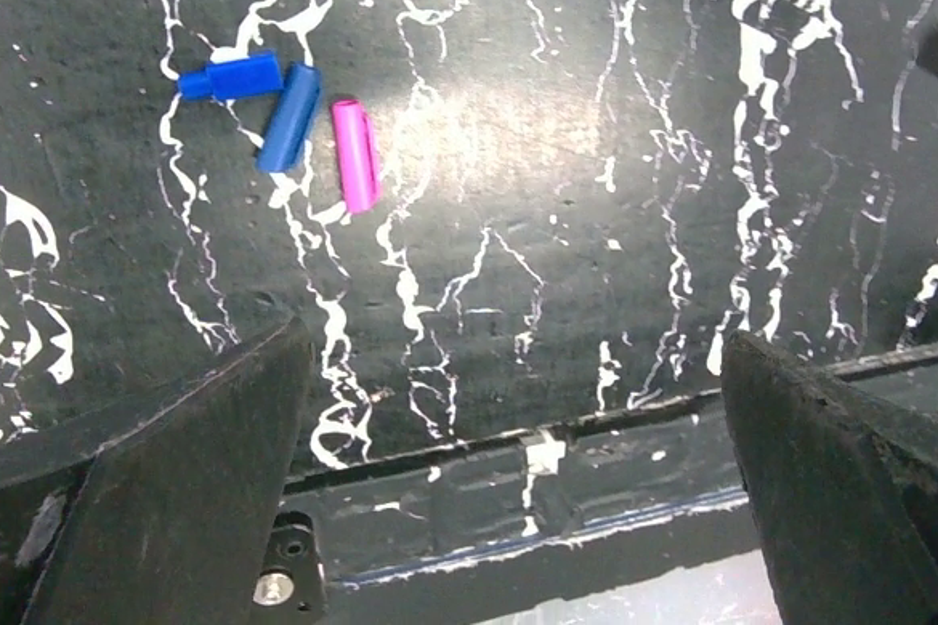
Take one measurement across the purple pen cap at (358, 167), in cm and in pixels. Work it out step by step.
True span ≈ 4.2 cm
Edges: (350, 100), (364, 210)
Apparent span = √((364 − 350)² + (210 − 100)²) = 111 px
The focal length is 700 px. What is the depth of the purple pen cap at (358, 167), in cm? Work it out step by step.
Depth = focal length × true span / apparent span = 700 × 4.2 / 111 = 26.5 cm
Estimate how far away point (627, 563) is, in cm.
41.6
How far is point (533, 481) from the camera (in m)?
0.372
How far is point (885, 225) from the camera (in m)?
0.373
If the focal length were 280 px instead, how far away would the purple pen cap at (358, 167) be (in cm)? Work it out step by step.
Depth = focal length × true span / apparent span = 280 × 4.2 / 111 = 10.6 cm
